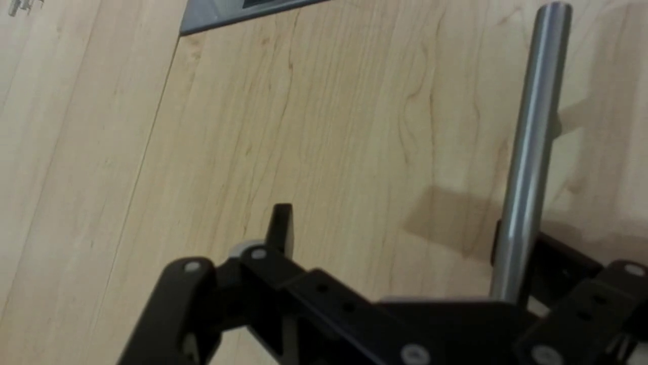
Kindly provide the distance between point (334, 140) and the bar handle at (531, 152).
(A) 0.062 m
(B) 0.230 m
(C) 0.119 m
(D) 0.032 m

(C) 0.119 m

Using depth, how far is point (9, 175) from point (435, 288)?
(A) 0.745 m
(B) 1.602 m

(A) 0.745 m

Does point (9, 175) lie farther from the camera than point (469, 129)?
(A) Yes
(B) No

(A) Yes

